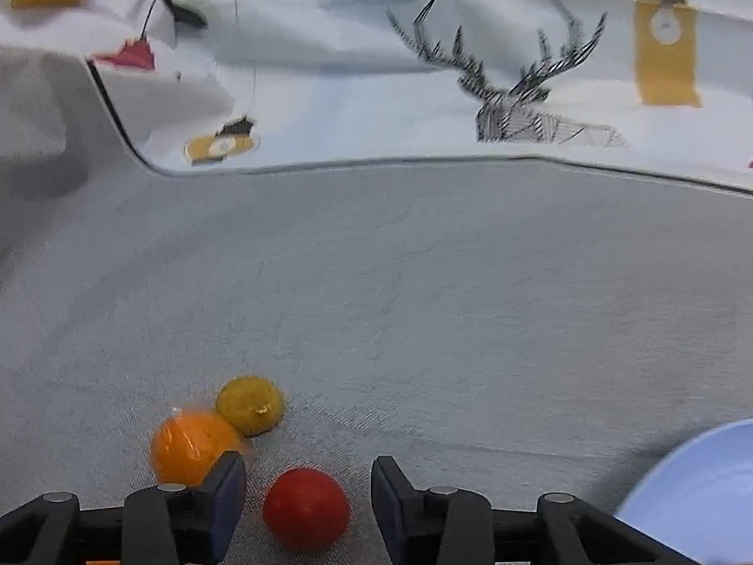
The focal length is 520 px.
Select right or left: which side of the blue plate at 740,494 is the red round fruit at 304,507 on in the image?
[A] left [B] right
A
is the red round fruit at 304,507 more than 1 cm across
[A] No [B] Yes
B
